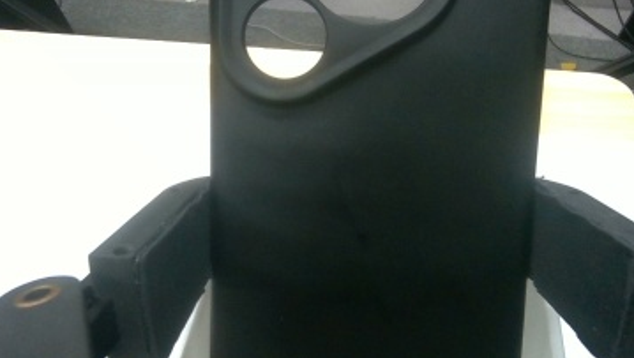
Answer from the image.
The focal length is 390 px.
Depth reading at the black phone case located at (375,177), in mm? A rough figure will do. Leave out the unit.
Answer:
78
If I'm looking through this camera, how far away is point (181,16), in mm? A rough figure will do. Leave out the unit.
Answer:
1557
ok so point (580,171) and point (505,89), which one is further away from the camera in this shot
Answer:
point (580,171)
What's the distance from my viewpoint to point (50,145), in mm? A rough figure will do. Leave out the unit.
Answer:
284
From the camera, how far is point (461,208), in mm? A rough figure will do. Leave out the unit.
Answer:
79
camera to point (394,268) distance pls
Give it in mm. A rough figure will do. Leave out the unit.
Answer:
81
Tell me how far it is between the black phone case located at (375,177) and point (181,16). Give it in mm. A rough figure will do. Leave out the unit.
Answer:
1714
What distance separates point (279,341) from the camera, in mm? A rough figure will do. Leave out the unit.
Answer:
82
